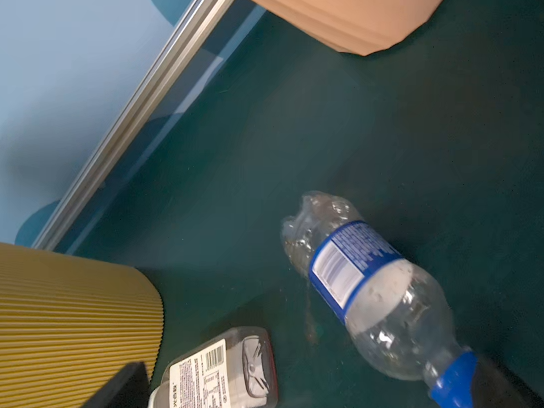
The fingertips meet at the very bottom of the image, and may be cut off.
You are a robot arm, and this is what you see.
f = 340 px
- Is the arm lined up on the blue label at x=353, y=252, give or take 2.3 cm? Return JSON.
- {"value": false}
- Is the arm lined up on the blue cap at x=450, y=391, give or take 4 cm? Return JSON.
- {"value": false}
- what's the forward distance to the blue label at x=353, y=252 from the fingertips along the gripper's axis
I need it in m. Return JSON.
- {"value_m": 0.109}
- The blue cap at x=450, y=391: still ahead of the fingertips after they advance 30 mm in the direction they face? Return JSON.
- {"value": true}
